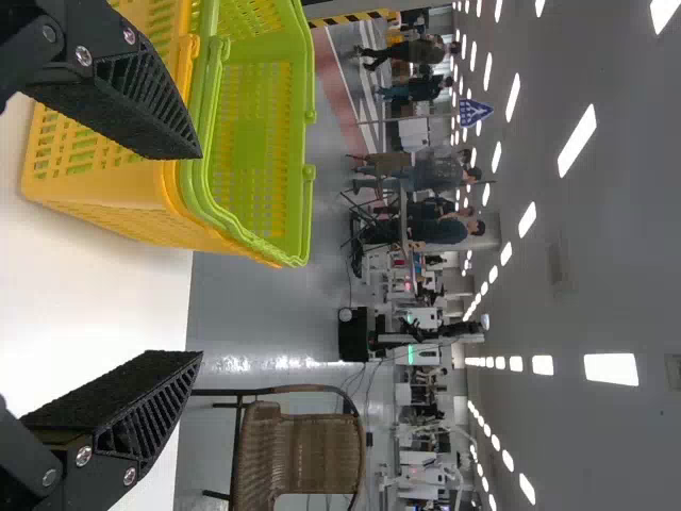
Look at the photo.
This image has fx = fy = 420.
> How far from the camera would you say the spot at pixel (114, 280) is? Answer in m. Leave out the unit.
0.50
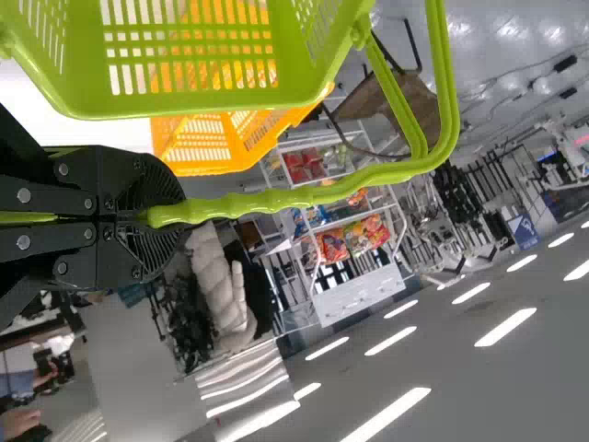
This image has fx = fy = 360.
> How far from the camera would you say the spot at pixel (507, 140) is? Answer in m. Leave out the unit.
6.81
